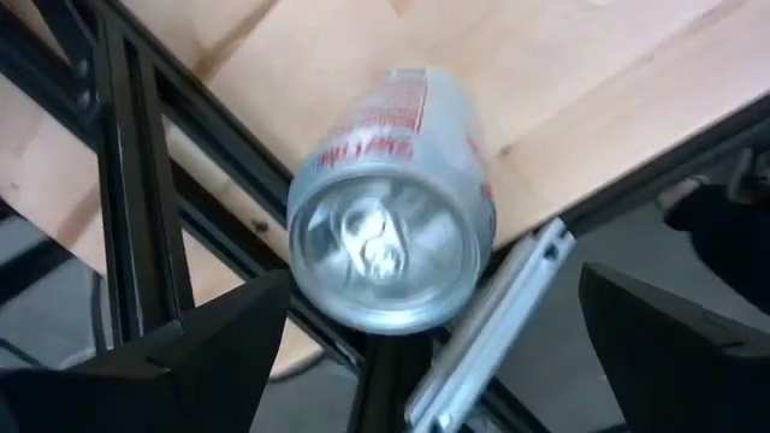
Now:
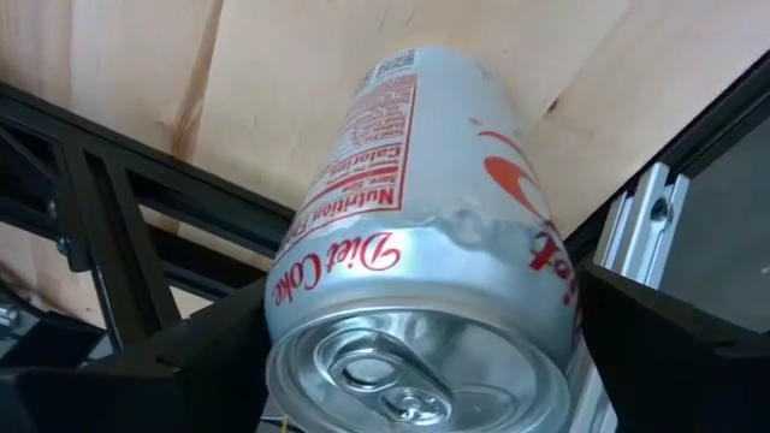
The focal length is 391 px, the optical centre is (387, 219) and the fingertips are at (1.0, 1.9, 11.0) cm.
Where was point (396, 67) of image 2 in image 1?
[413, 74]
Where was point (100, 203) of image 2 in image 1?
[129, 80]
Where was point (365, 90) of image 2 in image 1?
[388, 80]
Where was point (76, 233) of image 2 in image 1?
[104, 93]
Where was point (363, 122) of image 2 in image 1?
[391, 94]
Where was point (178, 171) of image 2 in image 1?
[194, 86]
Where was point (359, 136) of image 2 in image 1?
[389, 99]
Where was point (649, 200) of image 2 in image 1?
[544, 243]
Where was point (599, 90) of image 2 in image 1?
[539, 151]
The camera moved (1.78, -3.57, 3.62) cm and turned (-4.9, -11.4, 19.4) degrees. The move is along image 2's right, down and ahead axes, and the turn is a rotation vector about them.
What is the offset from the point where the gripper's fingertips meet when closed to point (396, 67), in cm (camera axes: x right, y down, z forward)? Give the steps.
Match in image 1: (413, 74)
Lens distortion: small
Corrected for the turn = (413, 74) rotated by (4.9, 11.4, -19.4) degrees = (435, 18)
Shift in y = 18 - 67 = -49 px
Pixels from centre = 18 - 219 = -201 px
Depth = (focal length * move down - pixels from centre * move ahead) / shift = (391 * (-3.57) - (-201) * 3.62) / (-49) = (-1395.87 - (-727.62)) / (-49) = -668.25 / (-49) = 13.6 cm
Right of the camera = (x - centre x) * depth / focal length = (396 - 387) * 13.6 / 391 = 0.3 cm
Down from the camera = (y - centre y) * depth / focal length = (67 - 219) * 13.6 / 391 = -5.3 cm
From the fingertips = (right, down, depth) - fingertips = (0.3, -5.3, 13.6) - (1.0, 1.9, 11.0) = (-0.7, -7.2, 2.6) cm
Between the fingers? no
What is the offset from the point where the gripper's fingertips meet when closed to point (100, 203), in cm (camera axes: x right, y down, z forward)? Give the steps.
Match in image 1: (129, 80)
Lens distortion: small
Corrected for the turn = (129, 80) rotated by (4.9, 11.4, -19.4) degrees = (191, 134)
Shift in x = 191 - 100 = 91 px
Pixels from centre = 191 - 387 = -196 px
Depth = (focal length * move right - pixels from centre * move ahead) / shift = (391 * 1.78 - (-196) * 3.62) / 91 = (695.98 - (-709.52)) / 91 = 1405.5 / 91 = 15.4 cm
Right of the camera = (x - centre x) * depth / focal length = (100 - 387) * 15.4 / 391 = -11.3 cm
Down from the camera = (y - centre y) * depth / focal length = (203 - 219) * 15.4 / 391 = -0.6 cm
From the fingertips = (right, down, depth) - fingertips = (-11.3, -0.6, 15.4) - (1.0, 1.9, 11.0) = (-12.3, -2.5, 4.4) cm
Between the fingers? no
